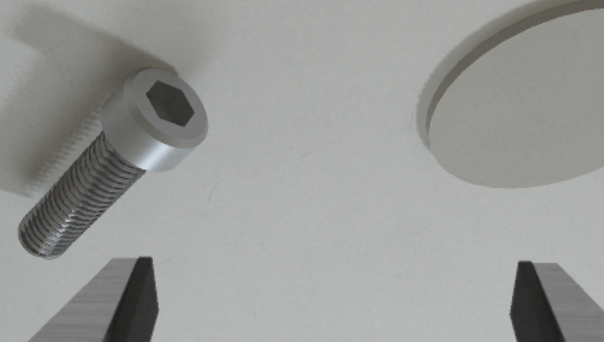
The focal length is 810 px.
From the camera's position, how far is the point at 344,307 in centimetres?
34.5

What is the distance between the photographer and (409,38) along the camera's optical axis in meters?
0.21

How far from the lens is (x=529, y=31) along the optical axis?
21.3 centimetres

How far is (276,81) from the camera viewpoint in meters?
0.22

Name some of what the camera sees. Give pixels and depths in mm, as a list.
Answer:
- bolt [118, 157]: 210 mm
- coaster [563, 92]: 237 mm

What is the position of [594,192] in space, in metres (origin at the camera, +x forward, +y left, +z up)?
(0.296, -0.109, -0.008)

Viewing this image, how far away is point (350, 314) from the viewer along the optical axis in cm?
35.2

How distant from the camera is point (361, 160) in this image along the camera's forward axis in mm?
258

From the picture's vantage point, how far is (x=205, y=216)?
272 mm

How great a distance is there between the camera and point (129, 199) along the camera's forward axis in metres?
0.26

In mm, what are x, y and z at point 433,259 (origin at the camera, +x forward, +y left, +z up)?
(321, -53, -35)
